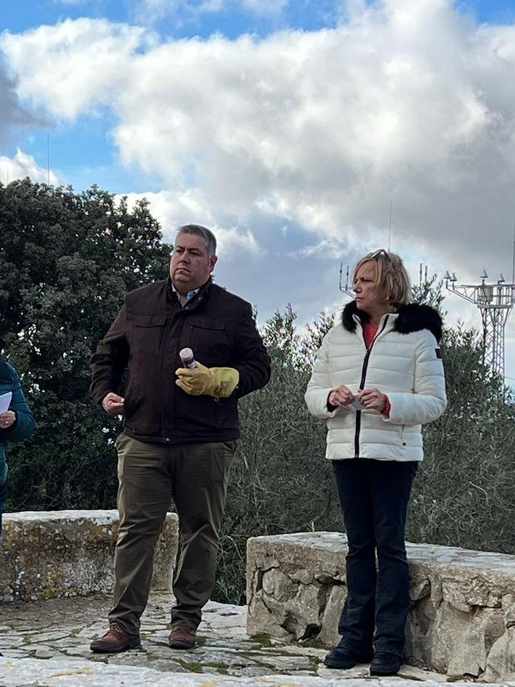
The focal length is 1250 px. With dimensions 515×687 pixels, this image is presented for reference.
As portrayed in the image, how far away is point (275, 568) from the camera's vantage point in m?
7.08

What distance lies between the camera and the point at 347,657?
5829 millimetres

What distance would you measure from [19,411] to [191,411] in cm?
82

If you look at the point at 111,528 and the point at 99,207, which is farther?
the point at 99,207

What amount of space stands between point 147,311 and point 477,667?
2336 mm

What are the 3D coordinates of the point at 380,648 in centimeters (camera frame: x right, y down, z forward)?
(57, 142, 572)

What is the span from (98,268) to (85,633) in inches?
509

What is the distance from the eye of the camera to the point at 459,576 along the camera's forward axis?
5980mm

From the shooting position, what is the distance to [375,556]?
237 inches

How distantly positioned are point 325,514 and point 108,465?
5.26 metres

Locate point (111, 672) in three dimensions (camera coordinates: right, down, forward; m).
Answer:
(-0.45, 1.02, 3.80)

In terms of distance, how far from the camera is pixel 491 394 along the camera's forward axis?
16.9m

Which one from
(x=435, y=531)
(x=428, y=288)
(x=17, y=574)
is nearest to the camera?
(x=17, y=574)

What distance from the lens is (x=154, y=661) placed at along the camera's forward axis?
19.5ft

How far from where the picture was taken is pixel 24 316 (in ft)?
61.5

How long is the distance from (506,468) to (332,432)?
9800mm

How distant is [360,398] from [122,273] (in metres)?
14.6

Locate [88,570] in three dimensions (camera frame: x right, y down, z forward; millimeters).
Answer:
(-1158, 1549, 8434)

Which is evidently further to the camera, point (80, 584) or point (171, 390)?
point (80, 584)

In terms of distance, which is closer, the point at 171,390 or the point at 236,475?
the point at 171,390

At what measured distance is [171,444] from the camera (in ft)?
19.8

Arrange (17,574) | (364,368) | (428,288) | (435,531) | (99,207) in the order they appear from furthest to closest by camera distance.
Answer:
(99,207) → (428,288) → (435,531) → (17,574) → (364,368)

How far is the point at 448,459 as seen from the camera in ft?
49.6
